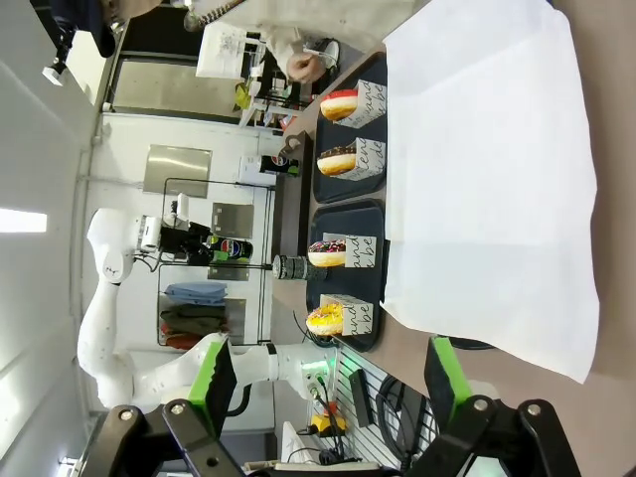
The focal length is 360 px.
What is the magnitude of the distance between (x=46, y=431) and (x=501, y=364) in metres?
4.654

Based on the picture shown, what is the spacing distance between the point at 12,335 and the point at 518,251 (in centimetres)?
395.1

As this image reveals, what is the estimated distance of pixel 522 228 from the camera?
11.95 inches

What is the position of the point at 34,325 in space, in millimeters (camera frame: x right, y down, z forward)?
(-3035, 852, 2917)

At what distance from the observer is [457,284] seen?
0.396 metres

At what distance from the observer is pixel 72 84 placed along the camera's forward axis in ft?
10.191

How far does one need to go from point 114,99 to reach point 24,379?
3.600 m

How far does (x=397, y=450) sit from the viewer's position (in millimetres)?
713

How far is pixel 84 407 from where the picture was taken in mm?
3995

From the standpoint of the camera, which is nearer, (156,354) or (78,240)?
(78,240)

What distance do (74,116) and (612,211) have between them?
463.7 cm

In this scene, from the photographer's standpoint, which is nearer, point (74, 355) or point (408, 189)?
point (408, 189)

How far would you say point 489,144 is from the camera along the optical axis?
343 mm

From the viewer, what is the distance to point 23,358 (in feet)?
8.716

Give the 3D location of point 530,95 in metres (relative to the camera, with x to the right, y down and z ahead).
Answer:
(0.206, -0.146, 0.288)

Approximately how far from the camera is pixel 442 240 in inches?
16.17

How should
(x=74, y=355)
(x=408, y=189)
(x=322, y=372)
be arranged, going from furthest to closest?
(x=74, y=355) → (x=322, y=372) → (x=408, y=189)

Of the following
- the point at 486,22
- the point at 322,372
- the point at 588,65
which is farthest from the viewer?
the point at 322,372

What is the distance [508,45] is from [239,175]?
4631 mm

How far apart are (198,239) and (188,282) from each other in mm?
3976

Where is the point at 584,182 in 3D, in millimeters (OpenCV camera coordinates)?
(216, -51, 233)

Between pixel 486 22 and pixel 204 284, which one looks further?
pixel 204 284

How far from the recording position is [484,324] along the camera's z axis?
13.33 inches
